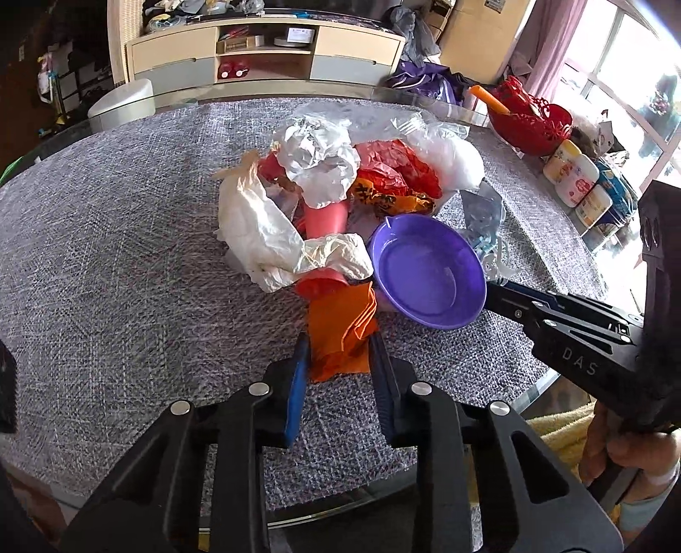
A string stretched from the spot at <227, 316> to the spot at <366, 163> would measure 0.12 metres.
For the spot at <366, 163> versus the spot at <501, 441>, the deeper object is the spot at <366, 163>.
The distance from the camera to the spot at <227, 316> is 0.13 metres.
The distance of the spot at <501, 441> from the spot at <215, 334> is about 0.13 metres.
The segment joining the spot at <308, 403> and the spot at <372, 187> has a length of 0.12 metres.
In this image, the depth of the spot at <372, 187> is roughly 0.15 metres.
